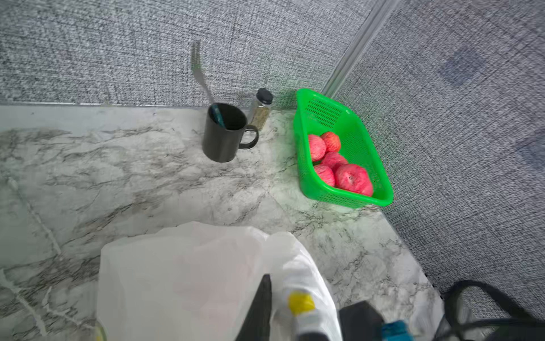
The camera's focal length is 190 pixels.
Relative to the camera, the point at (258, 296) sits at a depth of 7.3 cm.
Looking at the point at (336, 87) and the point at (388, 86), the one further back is the point at (336, 87).
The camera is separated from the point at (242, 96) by 57.8 cm.
